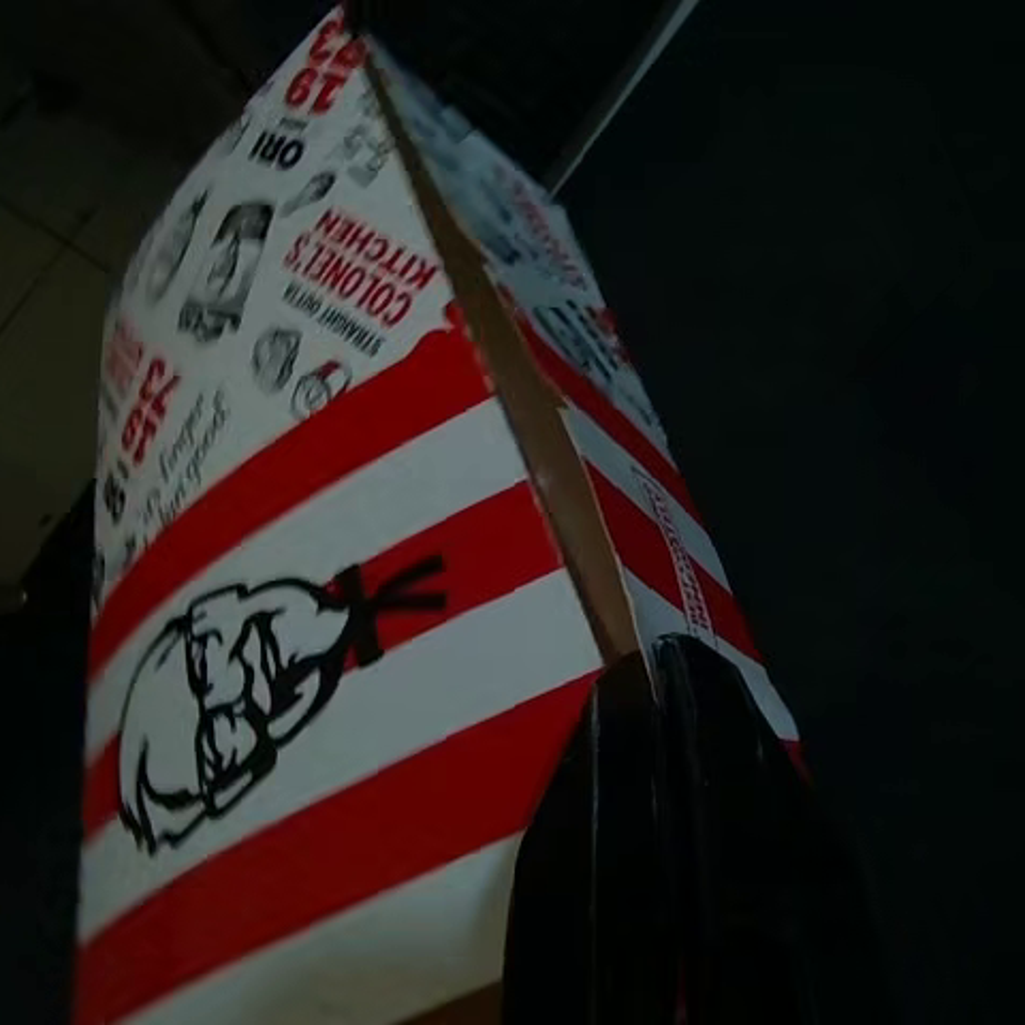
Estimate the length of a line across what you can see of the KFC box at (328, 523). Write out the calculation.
Physical span ≈ 12.5 cm
Endpoints: (96, 514), (709, 539)
Span in pixels = √((709 − 96)² + (539 − 514)²) = 614 px
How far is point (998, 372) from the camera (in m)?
0.523
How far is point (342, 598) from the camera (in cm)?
13.0
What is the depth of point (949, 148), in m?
0.555
